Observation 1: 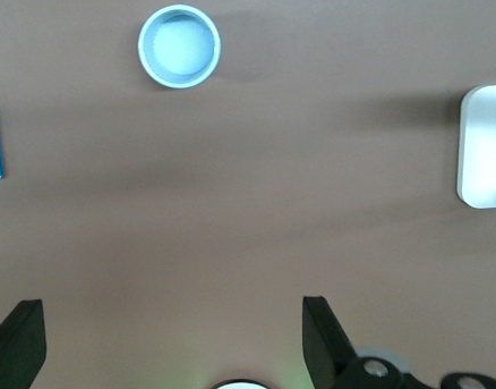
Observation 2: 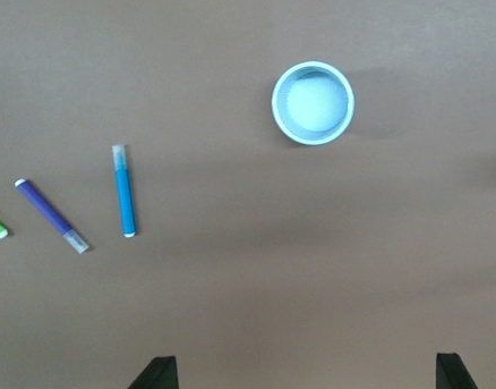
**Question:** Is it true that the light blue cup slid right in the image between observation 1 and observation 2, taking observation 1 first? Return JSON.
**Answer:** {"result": "yes"}

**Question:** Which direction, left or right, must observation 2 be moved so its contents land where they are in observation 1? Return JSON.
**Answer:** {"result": "left"}

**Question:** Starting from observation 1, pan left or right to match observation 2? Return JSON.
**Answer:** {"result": "left"}

